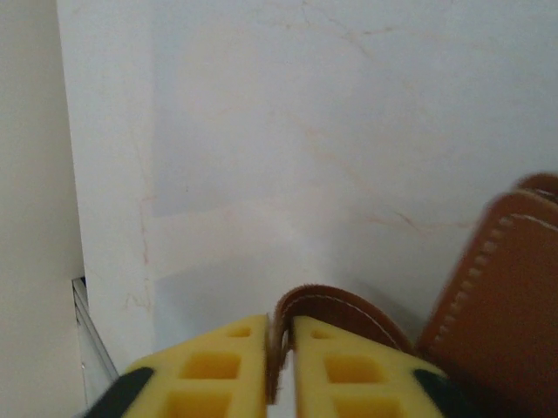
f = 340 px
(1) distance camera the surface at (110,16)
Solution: It's 22.3 centimetres away.
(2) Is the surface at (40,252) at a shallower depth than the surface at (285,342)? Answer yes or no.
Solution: No
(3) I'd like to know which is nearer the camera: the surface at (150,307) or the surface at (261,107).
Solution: The surface at (261,107), by the look of it.
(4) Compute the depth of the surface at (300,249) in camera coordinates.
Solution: 12.2 centimetres, roughly.
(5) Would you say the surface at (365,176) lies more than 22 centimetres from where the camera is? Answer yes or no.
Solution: No
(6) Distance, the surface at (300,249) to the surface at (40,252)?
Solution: My estimate is 45.8 centimetres.
